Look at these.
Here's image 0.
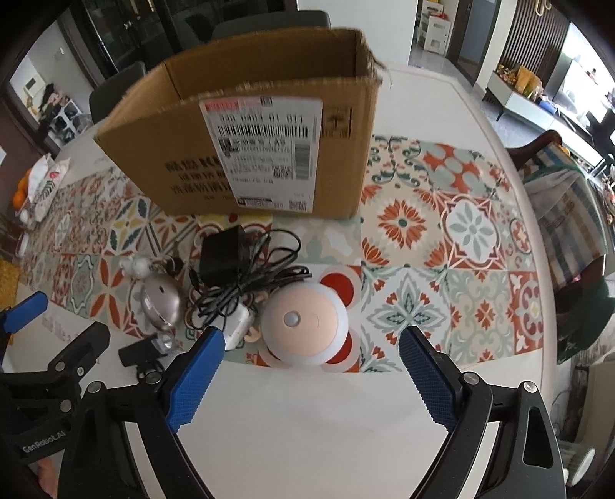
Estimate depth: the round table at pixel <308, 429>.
17.4 centimeters
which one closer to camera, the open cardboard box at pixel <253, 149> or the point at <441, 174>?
the open cardboard box at pixel <253, 149>
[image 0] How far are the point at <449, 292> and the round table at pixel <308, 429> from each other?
18.8 centimeters
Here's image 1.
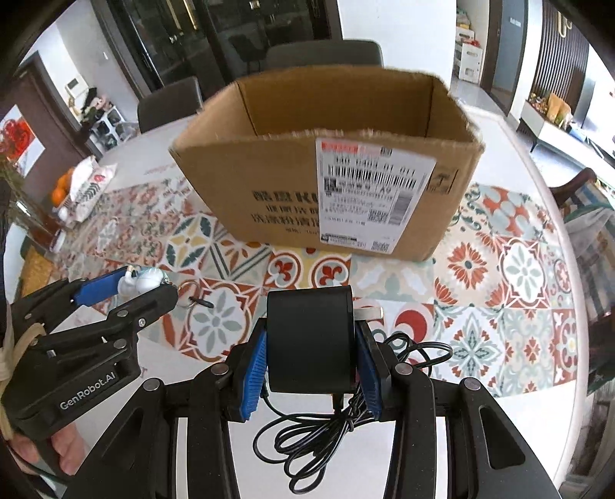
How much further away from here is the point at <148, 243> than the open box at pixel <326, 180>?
16.1 centimeters
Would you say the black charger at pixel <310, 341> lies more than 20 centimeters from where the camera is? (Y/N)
N
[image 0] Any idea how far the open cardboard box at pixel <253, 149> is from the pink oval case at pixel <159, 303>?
16.4 centimeters
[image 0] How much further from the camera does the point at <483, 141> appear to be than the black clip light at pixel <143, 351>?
9.9 centimeters
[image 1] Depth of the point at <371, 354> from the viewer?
8.0 centimeters
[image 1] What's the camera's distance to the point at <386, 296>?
22.8 centimeters
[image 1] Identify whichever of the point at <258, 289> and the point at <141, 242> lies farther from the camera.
the point at <141, 242>
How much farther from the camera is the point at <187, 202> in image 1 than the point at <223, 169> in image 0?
17.8 centimeters
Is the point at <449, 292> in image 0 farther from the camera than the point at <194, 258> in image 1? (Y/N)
N
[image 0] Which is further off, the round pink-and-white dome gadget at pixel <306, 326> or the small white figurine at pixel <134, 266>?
the small white figurine
